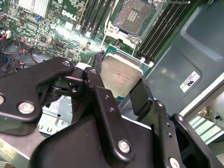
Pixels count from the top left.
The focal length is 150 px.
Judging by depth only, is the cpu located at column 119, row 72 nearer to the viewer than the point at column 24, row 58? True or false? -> True
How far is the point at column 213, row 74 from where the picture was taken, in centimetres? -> About 17.7 cm
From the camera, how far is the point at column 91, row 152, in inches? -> About 2.5 in
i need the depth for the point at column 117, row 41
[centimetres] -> About 28.4 cm
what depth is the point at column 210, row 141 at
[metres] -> About 0.497 m
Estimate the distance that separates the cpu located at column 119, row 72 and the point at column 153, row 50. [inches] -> About 6.5 in
